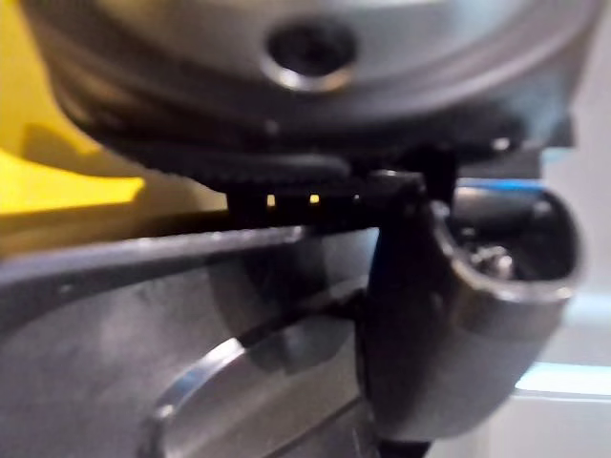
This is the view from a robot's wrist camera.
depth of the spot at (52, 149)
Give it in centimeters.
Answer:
7.5 cm
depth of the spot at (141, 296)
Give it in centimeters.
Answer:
6.2 cm
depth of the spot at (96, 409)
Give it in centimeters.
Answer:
6.2 cm
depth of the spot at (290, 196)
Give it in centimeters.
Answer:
7.2 cm
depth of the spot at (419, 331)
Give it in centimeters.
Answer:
6.0 cm
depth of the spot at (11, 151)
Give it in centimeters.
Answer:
7.0 cm
